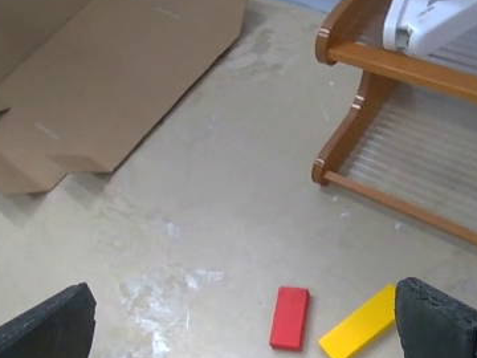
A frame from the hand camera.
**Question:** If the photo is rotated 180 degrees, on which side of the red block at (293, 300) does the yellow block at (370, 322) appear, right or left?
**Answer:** left

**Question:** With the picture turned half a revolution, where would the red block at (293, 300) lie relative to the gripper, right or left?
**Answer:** left

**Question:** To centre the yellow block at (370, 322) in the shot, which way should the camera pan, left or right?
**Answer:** right

